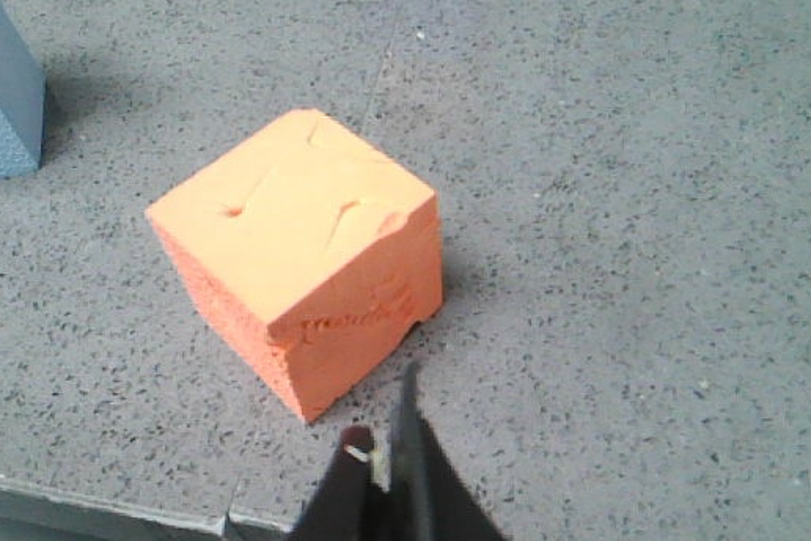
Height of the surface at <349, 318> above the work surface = 3.7 cm
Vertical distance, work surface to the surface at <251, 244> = 6.0 cm
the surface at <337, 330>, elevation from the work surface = 3.6 cm
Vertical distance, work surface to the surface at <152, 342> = 0.0 cm
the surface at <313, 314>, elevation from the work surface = 5.0 cm
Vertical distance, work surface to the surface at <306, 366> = 3.2 cm
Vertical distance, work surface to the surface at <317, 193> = 6.0 cm
